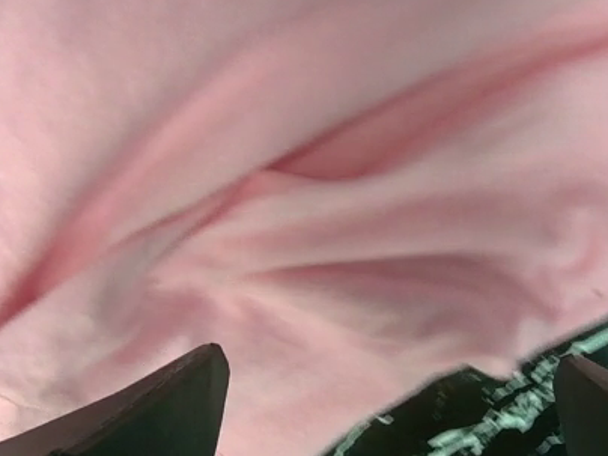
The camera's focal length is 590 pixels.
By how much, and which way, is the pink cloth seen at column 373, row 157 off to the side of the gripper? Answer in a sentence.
With respect to the gripper tips, the lateral displacement of the pink cloth seen at column 373, row 157 is 0.003 m left.
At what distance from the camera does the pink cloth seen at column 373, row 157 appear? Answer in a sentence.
In this image, the depth of the pink cloth seen at column 373, row 157 is roughly 0.168 m.
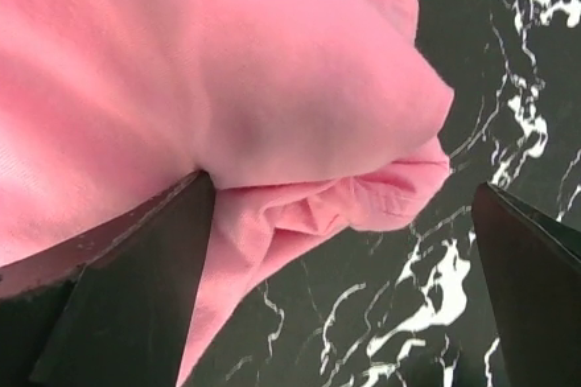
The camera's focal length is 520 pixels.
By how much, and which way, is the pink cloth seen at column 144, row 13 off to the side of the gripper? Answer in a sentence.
With respect to the gripper tips, the lateral displacement of the pink cloth seen at column 144, row 13 is 0.048 m left.
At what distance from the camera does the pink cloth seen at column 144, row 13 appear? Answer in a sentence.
In this image, the depth of the pink cloth seen at column 144, row 13 is roughly 0.129 m.
